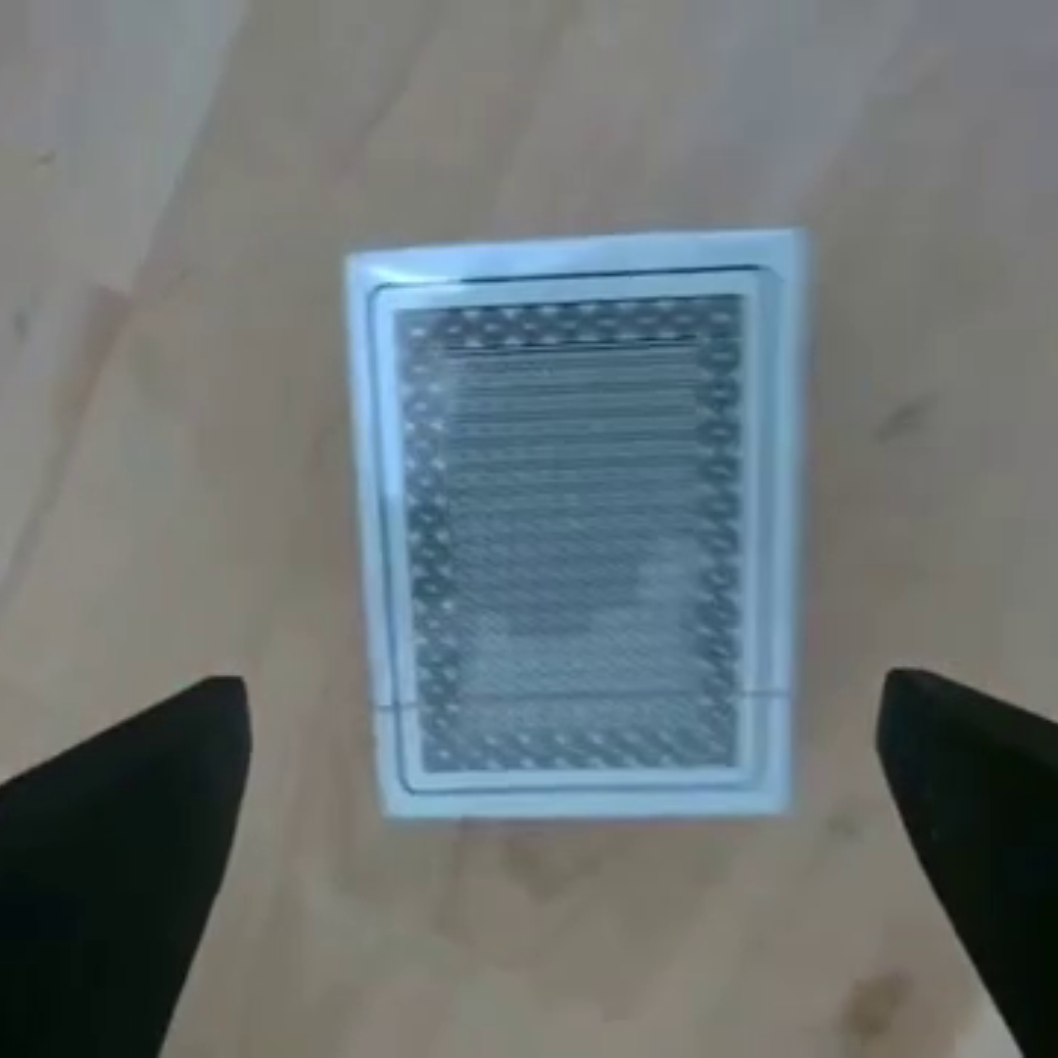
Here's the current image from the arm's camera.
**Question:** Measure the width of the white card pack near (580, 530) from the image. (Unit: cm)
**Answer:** Roughly 6.8cm.

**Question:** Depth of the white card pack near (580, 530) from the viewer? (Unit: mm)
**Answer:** Roughly 149mm.

